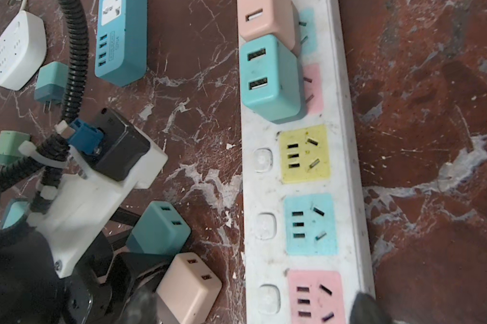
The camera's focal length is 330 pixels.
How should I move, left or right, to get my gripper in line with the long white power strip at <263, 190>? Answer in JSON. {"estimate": "right"}
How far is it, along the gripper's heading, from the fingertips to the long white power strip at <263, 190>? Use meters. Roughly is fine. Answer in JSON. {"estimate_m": 0.12}
